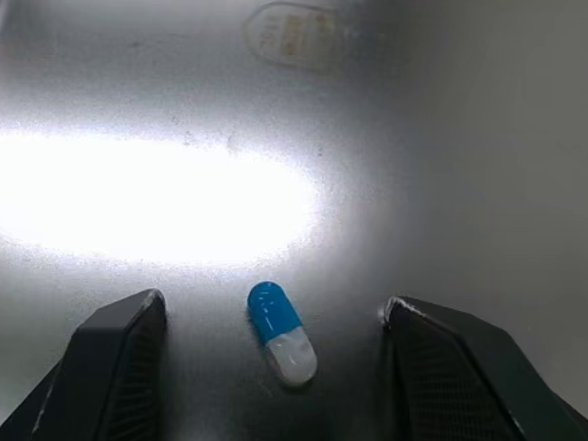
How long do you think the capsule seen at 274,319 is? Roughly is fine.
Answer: 0.02 m
